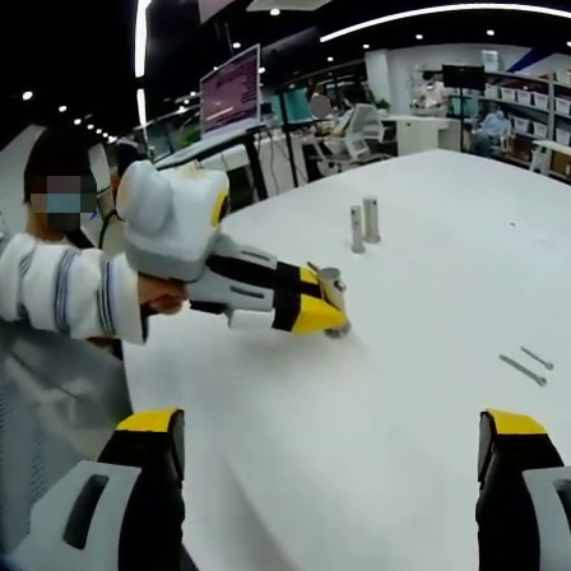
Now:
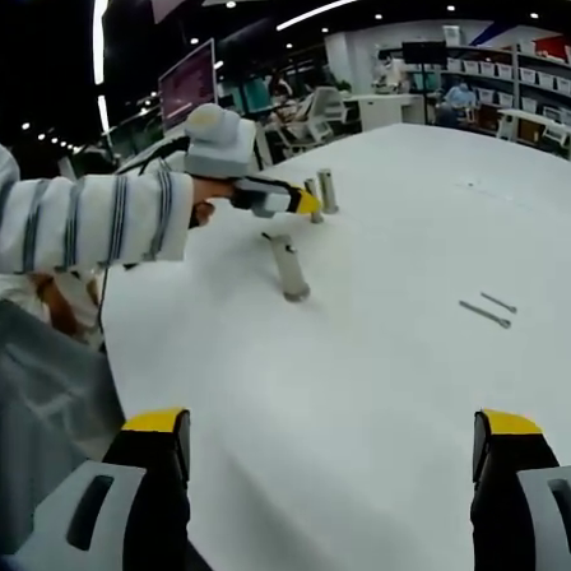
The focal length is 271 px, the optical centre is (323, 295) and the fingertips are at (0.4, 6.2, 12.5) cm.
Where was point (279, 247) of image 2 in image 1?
[327, 282]
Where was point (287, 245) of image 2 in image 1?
[336, 280]
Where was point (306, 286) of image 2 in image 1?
[348, 322]
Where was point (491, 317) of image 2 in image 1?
[529, 374]
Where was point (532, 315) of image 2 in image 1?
[567, 373]
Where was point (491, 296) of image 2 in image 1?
[530, 351]
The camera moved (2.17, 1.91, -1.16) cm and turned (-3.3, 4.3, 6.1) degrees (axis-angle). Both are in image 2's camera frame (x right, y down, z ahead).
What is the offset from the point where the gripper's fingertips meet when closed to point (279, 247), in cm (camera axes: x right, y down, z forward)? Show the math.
Same point in image 1: (327, 282)
Lens distortion: small
Corrected for the turn = (327, 282) rotated by (3.3, -4.3, -6.1) degrees = (304, 267)
Parallax in x = 304 - 279 = 25 px
Pixels from centre = 304 - 323 = -19 px
Depth = (focal length · move right - pixels from centre · move ahead) / parallax = (271 · 2.17 - (-19) · (-1.16)) / 25 = (588.07 - 22.04) / 25 = 566.03 / 25 = 22.6 cm
Right of the camera = (x - centre x) · depth / focal length = (279 - 323) · 22.6 / 271 = -3.7 cm
Down from the camera = (y - centre y) · depth / focal length = (247 - 295) · 22.6 / 271 = -4.0 cm
Offset = (right, down, depth) - fingertips = (-3.7, -4.0, 22.6) - (0.4, 6.2, 12.5) = (-4.1, -10.2, 10.1) cm
If I closed now, would that point be between the fingertips? no
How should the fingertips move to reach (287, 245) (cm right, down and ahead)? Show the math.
Same point in image 1: (336, 280)
Lens distortion: small
Corrected for the turn = (336, 280) rotated by (3.3, -4.3, -6.1) degrees = (313, 264)
Parallax in x = 313 - 287 = 26 px
Pixels from centre = 313 - 323 = -10 px
Depth = (focal length · move right - pixels from centre · move ahead) / parallax = (271 · 2.17 - (-10) · (-1.16)) / 26 = (588.07 - 11.6) / 26 = 576.47 / 26 = 22.2 cm
Right of the camera = (x - centre x) · depth / focal length = (287 - 323) · 22.2 / 271 = -2.9 cm
Down from the camera = (y - centre y) · depth / focal length = (245 - 295) · 22.2 / 271 = -4.1 cm
Offset = (right, down, depth) - fingertips = (-2.9, -4.1, 22.2) - (0.4, 6.2, 12.5) = (-3.3, -10.3, 9.7) cm
If I closed now, would that point be between the fingertips? no
